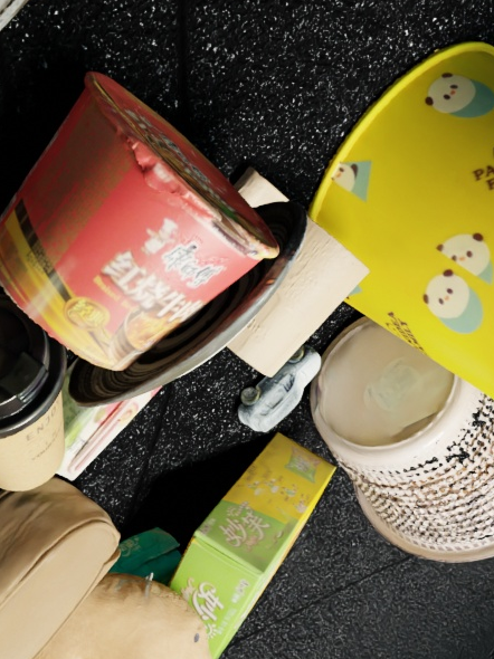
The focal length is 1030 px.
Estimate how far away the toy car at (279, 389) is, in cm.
90.8
